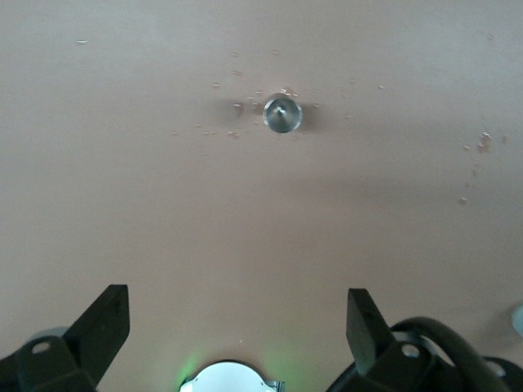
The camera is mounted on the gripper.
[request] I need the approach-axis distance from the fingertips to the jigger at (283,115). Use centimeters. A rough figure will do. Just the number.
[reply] 33
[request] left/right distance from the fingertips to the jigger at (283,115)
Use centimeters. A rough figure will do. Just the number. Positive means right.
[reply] 4
